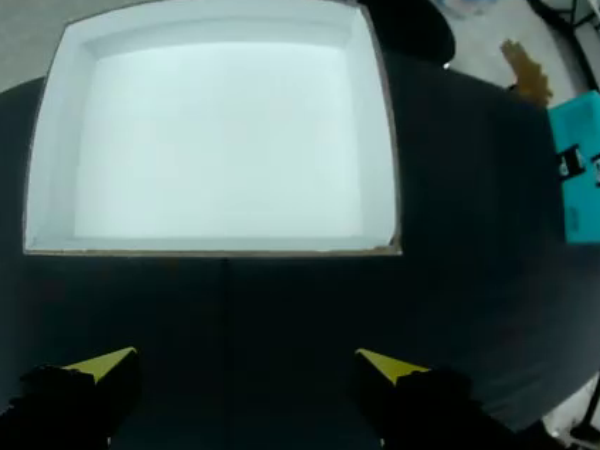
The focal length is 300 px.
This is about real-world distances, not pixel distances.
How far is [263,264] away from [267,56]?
28.0 cm

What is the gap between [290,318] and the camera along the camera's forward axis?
34.8 centimetres

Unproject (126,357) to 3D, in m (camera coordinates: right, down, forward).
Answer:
(-0.057, 0.045, 0.082)

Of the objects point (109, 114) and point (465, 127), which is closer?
point (109, 114)

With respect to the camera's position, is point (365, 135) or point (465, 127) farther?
point (465, 127)

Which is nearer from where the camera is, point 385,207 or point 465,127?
point 385,207

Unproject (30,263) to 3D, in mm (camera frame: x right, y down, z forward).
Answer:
(-373, 50, 291)

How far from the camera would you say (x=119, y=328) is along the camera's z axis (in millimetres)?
311

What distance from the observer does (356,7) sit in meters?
0.29

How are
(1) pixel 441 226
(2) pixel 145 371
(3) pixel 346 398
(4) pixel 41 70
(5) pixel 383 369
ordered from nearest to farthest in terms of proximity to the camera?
(5) pixel 383 369
(2) pixel 145 371
(3) pixel 346 398
(1) pixel 441 226
(4) pixel 41 70

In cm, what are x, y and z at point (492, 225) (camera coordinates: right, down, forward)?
(31.2, -0.5, 40.9)

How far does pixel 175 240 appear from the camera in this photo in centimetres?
32.4

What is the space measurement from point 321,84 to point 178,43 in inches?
8.23

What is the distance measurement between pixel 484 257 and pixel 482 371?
193 millimetres

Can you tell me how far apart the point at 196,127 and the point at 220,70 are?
9.0 centimetres

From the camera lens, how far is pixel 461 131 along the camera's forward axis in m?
0.41

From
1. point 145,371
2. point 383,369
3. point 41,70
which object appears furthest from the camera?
point 41,70

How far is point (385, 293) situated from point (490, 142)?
31.5cm

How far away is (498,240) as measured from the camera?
0.41 m

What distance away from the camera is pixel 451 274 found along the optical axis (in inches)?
15.34

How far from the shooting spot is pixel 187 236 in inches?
13.11

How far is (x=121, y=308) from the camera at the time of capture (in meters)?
0.31

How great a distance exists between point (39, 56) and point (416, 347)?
1.98 m
